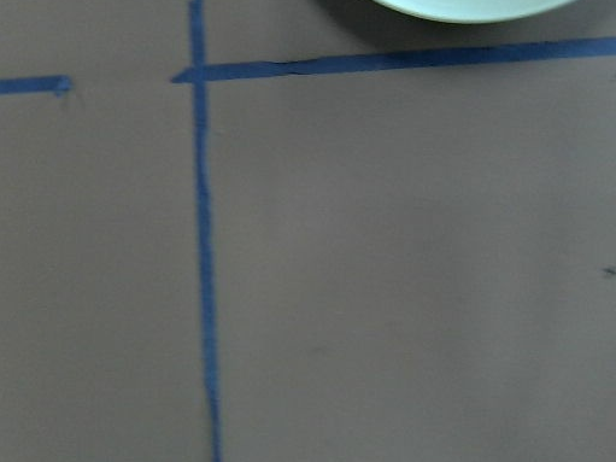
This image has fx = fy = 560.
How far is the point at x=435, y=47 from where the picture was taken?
about 32 centimeters
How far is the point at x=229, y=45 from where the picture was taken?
about 35 centimeters
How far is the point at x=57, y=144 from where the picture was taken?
about 38 centimeters
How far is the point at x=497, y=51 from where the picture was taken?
about 32 centimeters
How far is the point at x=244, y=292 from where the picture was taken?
about 35 centimeters
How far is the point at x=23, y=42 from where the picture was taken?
about 38 centimeters
